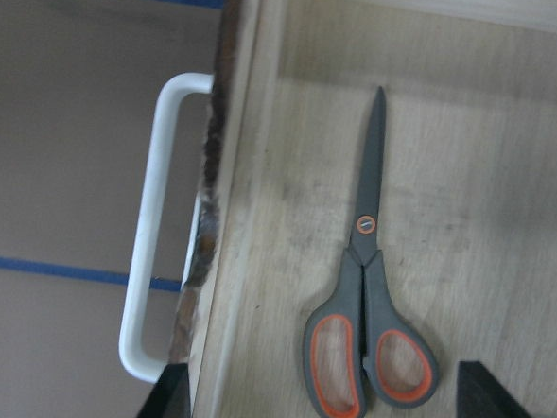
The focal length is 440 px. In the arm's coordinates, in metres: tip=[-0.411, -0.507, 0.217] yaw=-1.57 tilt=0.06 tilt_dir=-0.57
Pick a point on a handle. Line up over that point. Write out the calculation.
Handle: at (144, 367)
Going straight down, the gripper lands at: (300, 301)
Gap right in the picture ~ -0.086 m
Gap up in the picture ~ -0.027 m
Picture right, in the arm's axes = (cos(yaw), sin(yaw)) = (cos(-1.57), sin(-1.57)) = (0.001, -1.000)
Picture up, in the arm's axes = (-sin(yaw), cos(yaw)) = (1.000, 0.001)
Move = gap right * picture right + gap up * picture up = -0.086 * (0.001, -1.000) + (-0.027) * (1.000, 0.001) = (-0.027, 0.086) m
New position = tip + move = (-0.411, -0.507) + (-0.027, 0.086) = (-0.438, -0.421) m
Length of the move = sqrt((-0.027)**2 + 0.086**2) = 0.090 m
Lined up to begin with (within 0.02 m)? 0.090 >= 0.02, so no
